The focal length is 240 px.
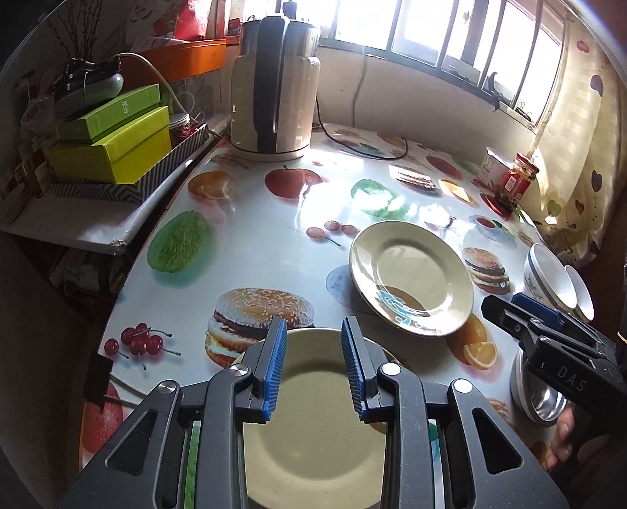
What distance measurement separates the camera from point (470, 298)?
21.8 centimetres

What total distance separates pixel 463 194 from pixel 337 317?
388mm

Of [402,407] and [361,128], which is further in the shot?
[361,128]

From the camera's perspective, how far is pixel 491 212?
1.262 ft

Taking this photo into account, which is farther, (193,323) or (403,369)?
(193,323)

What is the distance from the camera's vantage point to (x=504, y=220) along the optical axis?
14.91 inches

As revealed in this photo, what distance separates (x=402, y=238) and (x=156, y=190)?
353mm

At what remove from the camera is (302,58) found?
24.7cm

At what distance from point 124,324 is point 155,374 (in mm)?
62

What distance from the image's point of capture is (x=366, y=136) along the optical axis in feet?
1.64

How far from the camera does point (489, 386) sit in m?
0.17

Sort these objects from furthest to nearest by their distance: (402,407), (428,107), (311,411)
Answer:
(428,107) → (311,411) → (402,407)

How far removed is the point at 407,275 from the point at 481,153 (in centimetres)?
61.7

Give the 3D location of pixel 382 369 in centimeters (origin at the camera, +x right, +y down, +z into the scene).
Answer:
(2.5, 3.8, 7.7)

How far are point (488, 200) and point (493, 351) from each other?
37.5 cm

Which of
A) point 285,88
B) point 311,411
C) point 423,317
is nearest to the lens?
point 311,411

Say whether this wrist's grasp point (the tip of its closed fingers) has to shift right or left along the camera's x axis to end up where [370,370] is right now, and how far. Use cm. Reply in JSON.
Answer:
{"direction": "right", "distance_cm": 2.1}

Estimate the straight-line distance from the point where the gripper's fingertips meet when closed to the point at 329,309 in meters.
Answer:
0.09

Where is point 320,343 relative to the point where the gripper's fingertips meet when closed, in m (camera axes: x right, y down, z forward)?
(0.007, 0.029, 0.053)

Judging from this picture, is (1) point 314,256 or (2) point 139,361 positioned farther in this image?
(1) point 314,256

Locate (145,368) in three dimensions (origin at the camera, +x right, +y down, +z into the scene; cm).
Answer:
(-14.2, 9.0, 15.5)

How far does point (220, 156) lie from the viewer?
14.22 inches

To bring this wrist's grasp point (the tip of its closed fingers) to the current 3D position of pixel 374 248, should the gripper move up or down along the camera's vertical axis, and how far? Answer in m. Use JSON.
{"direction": "up", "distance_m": 0.050}

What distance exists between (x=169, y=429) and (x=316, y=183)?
33.4 centimetres

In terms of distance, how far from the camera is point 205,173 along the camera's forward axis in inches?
12.67

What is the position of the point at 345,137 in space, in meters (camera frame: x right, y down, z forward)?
(0.073, -0.274, 0.471)

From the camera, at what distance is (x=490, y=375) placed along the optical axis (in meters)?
0.18
